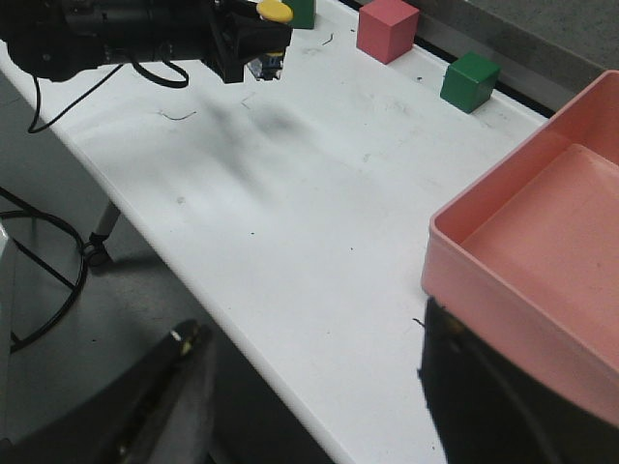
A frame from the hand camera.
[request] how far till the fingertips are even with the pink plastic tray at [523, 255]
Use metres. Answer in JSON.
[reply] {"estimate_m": 0.345}
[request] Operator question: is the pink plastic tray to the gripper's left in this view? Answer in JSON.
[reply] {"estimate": false}
